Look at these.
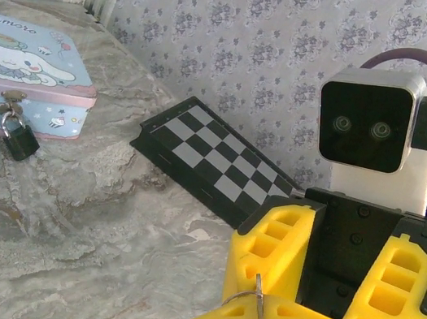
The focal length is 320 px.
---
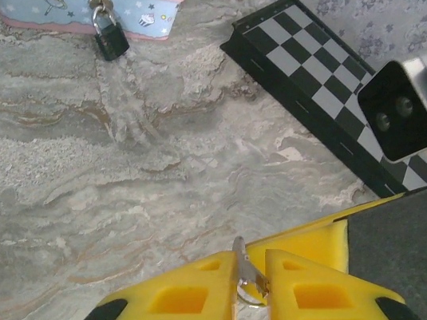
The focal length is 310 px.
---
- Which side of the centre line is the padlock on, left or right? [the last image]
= left
